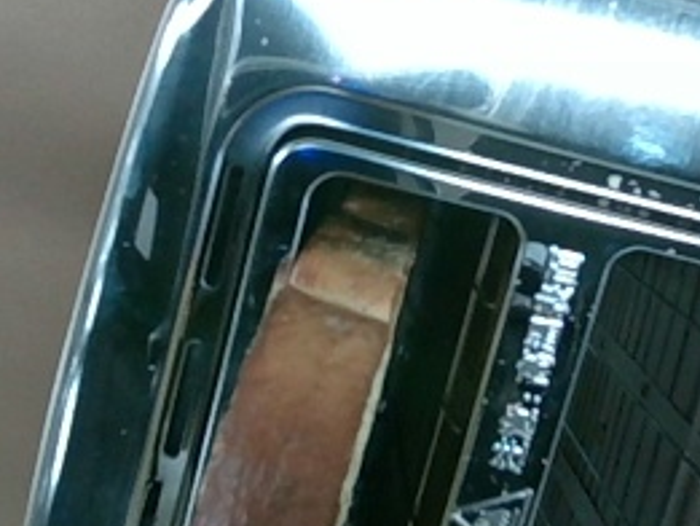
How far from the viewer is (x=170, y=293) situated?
174mm

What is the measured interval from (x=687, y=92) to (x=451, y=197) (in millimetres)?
42

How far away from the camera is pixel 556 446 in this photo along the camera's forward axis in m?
0.182

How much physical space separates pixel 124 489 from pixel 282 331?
52 mm

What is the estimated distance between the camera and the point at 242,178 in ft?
0.555

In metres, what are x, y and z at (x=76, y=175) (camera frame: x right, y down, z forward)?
(-0.091, -0.030, 0.351)

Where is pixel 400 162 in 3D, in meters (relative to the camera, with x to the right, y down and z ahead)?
(0.008, -0.017, 0.169)

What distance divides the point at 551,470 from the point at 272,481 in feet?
0.211

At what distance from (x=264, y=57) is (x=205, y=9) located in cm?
1.2

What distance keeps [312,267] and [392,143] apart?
24mm

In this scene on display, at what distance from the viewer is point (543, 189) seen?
17.0 cm

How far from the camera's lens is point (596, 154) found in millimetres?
167

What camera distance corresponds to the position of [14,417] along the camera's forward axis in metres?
0.370

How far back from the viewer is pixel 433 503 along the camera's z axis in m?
0.185

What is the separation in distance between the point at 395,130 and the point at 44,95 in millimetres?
211

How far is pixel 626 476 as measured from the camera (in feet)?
0.674

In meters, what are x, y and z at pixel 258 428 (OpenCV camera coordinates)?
(-0.012, 0.022, 0.140)

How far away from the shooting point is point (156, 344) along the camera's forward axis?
0.176 m
